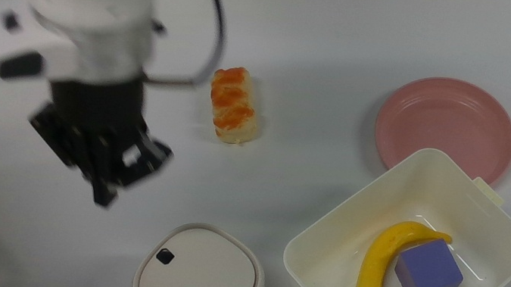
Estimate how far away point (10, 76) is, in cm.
47.5
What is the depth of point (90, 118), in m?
0.532
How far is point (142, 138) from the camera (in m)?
0.582
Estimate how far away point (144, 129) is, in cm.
58.0
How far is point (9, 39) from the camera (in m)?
0.465
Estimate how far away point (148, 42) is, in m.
0.505
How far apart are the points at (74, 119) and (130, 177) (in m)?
0.084
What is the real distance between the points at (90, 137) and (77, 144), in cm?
1.4
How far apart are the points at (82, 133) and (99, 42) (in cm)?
12.7
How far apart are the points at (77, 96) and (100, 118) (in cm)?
2.5
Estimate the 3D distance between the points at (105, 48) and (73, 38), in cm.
2.2
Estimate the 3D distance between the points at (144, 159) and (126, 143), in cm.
2.3
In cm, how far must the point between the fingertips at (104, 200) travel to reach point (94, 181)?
3.7
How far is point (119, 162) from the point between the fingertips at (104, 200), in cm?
5.6
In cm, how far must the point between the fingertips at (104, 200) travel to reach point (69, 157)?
6.4
